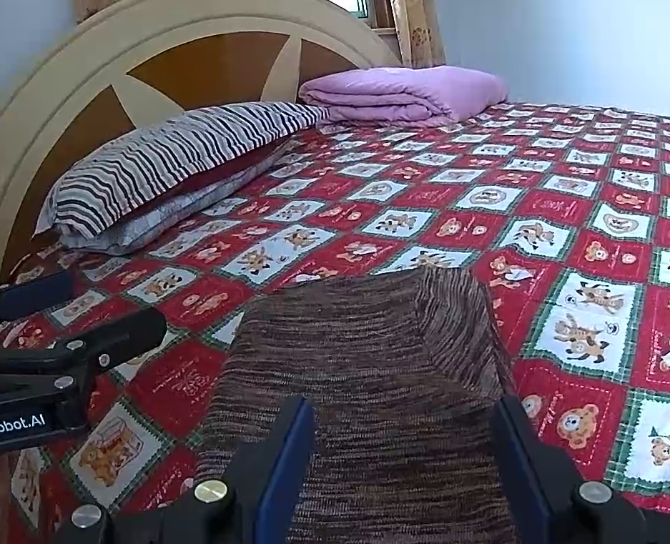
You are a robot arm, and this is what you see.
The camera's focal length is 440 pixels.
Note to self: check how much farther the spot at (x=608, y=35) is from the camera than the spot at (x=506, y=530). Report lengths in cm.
139.0 cm
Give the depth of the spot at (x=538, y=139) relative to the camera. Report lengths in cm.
85.2 cm
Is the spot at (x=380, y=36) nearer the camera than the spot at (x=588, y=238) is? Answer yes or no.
no
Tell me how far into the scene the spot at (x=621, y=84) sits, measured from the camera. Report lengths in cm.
163.6 cm
